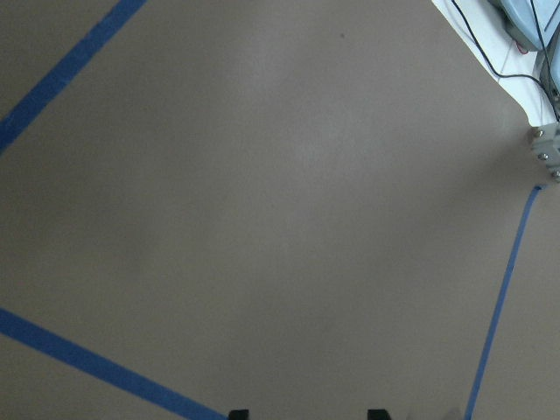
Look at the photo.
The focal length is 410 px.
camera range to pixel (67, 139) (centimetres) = 20
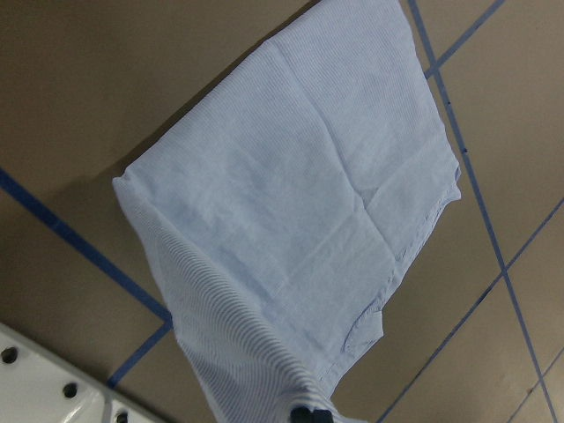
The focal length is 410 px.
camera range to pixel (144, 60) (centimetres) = 29
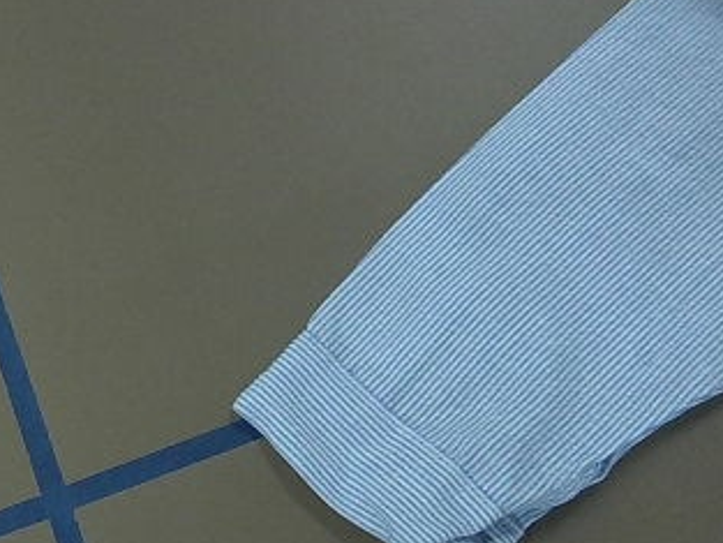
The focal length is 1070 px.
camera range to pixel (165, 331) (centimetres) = 43
